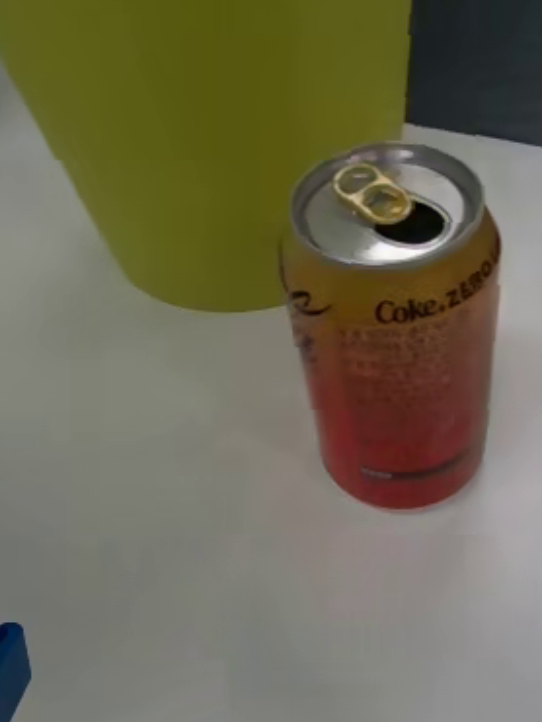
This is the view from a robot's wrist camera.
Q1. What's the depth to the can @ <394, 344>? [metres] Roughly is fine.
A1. 0.21 metres.

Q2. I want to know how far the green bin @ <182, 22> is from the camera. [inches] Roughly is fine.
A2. 10 inches.

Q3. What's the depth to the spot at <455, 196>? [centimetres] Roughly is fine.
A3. 21 centimetres.

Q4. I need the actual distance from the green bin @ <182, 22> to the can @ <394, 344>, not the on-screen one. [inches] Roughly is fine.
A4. 5 inches.

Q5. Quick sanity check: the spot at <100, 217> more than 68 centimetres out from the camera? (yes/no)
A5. No.

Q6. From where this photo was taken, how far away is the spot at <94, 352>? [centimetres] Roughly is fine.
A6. 38 centimetres.

